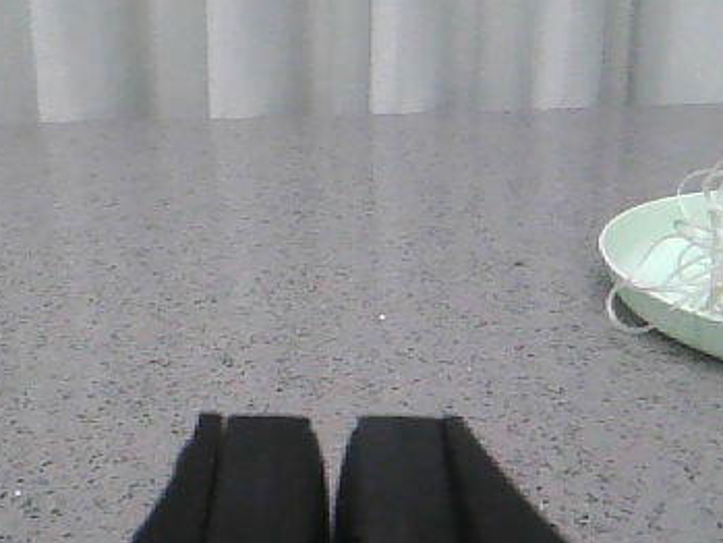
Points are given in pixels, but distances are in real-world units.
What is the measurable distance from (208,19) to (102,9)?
0.083 metres

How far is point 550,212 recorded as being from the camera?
1.802 feet

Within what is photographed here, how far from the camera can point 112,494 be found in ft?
0.992

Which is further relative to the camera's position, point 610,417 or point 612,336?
point 612,336

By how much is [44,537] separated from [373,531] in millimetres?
215

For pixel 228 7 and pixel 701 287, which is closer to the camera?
pixel 701 287

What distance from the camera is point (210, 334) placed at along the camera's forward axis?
0.409 meters

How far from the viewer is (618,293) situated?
412mm

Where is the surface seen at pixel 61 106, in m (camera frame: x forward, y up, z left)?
(0.786, 0.128, 0.234)

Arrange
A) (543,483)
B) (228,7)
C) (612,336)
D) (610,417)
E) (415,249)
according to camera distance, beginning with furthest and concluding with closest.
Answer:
(228,7) → (415,249) → (612,336) → (610,417) → (543,483)

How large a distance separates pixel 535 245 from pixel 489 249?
2.3 centimetres

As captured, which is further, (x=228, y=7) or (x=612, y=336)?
(x=228, y=7)

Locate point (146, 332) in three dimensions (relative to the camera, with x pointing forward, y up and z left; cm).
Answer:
(41.3, -2.5, 8.8)

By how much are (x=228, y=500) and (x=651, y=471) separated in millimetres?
238

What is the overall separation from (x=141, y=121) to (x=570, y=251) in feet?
1.373

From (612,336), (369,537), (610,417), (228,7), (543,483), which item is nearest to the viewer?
(369,537)

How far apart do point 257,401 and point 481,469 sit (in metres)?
0.258

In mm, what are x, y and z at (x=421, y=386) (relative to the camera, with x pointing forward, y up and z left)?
(363, -41, -21)

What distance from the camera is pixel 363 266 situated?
1.569 ft

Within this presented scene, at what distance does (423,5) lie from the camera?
77.3cm

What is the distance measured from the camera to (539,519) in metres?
0.092

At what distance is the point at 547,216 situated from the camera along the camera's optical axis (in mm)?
542

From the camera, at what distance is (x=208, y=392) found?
361mm
